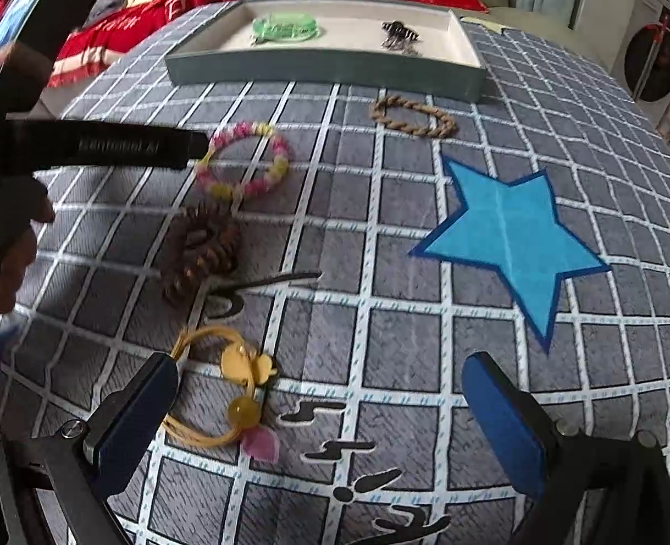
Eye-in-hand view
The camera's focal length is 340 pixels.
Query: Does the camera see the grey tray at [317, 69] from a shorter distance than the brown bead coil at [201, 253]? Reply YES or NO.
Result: NO
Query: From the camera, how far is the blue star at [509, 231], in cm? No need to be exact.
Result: 18
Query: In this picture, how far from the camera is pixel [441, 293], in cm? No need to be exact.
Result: 16
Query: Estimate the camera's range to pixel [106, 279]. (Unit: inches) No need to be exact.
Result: 6
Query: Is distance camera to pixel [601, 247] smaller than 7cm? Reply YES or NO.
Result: NO
